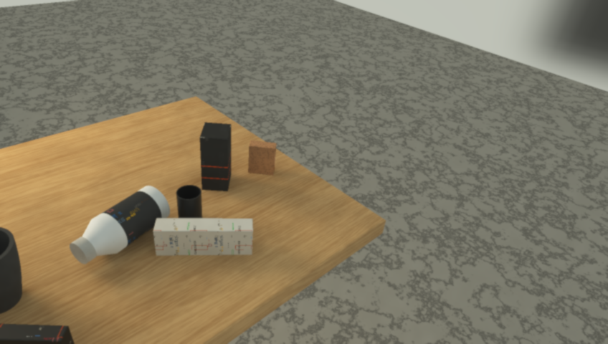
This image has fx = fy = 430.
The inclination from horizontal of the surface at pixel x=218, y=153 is 90°.
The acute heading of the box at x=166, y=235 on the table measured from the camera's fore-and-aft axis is 80°.
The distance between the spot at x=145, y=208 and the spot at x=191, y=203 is 58 mm.
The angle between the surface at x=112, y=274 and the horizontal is 0°.
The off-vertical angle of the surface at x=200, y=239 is 0°.
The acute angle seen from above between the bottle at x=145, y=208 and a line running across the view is 60°.
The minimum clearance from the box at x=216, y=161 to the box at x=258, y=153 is 28 mm.
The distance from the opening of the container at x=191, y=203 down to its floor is 43 mm.
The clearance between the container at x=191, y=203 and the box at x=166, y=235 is 26 mm.
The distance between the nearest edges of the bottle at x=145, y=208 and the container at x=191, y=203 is 10 mm.
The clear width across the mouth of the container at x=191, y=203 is 31 mm.
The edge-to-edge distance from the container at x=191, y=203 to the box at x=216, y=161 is 55 mm.
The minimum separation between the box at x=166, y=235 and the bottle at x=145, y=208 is 13 mm.
